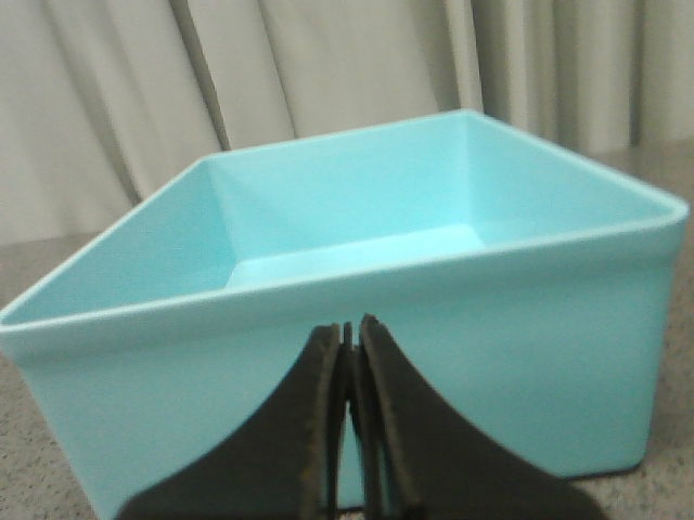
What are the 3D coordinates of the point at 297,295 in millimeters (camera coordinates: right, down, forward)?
(-16, 19, 173)

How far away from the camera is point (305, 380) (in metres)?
0.09

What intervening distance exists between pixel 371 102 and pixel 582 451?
514 mm

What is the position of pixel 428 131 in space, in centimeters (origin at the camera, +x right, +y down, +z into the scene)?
(7.0, -9.0, 46.0)

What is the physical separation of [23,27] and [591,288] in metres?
0.69

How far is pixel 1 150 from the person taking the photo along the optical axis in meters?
0.68

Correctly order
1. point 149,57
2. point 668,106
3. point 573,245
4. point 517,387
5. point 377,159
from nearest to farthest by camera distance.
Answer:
1. point 573,245
2. point 517,387
3. point 377,159
4. point 149,57
5. point 668,106

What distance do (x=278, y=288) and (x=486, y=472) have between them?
0.12m

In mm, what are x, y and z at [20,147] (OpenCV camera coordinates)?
(-412, -111, 674)

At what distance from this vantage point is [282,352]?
18.1 centimetres

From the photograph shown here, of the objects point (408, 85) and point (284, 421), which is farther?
point (408, 85)

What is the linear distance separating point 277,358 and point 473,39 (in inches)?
21.87

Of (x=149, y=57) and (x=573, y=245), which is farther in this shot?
(x=149, y=57)

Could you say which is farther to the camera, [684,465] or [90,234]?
[90,234]

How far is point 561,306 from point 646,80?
0.61 meters

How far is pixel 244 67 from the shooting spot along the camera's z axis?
2.028 feet

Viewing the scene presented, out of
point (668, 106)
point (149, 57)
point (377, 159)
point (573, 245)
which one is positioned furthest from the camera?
point (668, 106)

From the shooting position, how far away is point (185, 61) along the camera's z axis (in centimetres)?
62.9

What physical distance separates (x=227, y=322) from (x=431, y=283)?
68 mm

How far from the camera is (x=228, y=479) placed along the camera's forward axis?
0.204 ft

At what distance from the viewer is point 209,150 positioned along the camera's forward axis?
661mm

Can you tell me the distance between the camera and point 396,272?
0.17 meters

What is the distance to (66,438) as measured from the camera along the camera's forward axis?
193 millimetres
